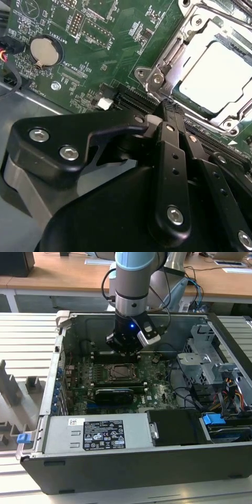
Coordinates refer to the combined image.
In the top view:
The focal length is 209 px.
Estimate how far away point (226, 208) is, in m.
0.075
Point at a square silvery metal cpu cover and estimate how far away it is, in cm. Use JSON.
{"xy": [217, 73], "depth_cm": 14.6}
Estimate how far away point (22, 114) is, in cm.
15.4
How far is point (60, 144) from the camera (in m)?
0.072
